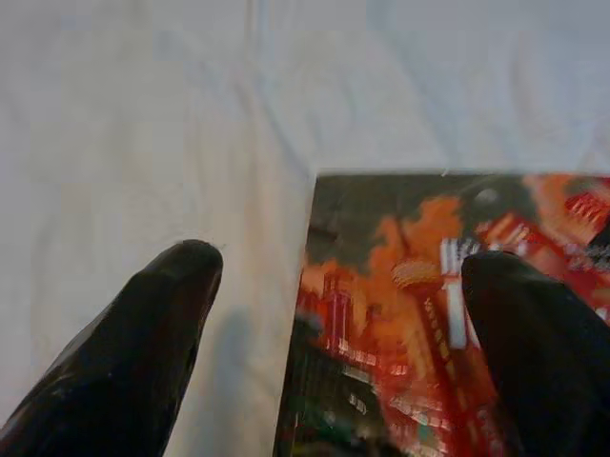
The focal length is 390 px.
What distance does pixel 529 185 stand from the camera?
6.38 inches

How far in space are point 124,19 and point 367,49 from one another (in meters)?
0.19

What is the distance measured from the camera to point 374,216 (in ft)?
0.54

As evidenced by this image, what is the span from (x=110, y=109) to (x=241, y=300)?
6.20 inches

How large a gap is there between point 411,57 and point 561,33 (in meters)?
0.11

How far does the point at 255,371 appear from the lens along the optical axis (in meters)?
0.13

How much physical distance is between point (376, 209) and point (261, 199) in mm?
54

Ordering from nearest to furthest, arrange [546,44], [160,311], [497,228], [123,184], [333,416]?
[160,311]
[333,416]
[497,228]
[123,184]
[546,44]

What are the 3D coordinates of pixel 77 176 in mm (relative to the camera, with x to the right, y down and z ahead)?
(-117, -28, 197)

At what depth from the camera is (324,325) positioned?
0.14m

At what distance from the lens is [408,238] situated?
0.506 ft

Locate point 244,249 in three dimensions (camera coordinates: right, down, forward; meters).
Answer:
(-0.027, 0.008, 0.166)

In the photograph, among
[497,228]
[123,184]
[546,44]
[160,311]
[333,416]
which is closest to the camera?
[160,311]

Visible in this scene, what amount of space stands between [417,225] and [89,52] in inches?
10.32

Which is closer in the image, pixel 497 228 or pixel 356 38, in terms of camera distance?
pixel 497 228

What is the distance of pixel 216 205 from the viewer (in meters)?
0.18

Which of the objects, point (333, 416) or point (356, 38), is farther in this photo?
point (356, 38)

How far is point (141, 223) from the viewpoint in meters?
0.18

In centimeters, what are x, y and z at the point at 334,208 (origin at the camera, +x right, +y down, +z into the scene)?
(1.2, -0.9, 17.0)

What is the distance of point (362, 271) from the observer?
0.487ft

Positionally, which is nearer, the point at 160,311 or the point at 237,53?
the point at 160,311

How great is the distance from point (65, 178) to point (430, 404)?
0.20 m

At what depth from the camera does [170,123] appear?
0.22 metres
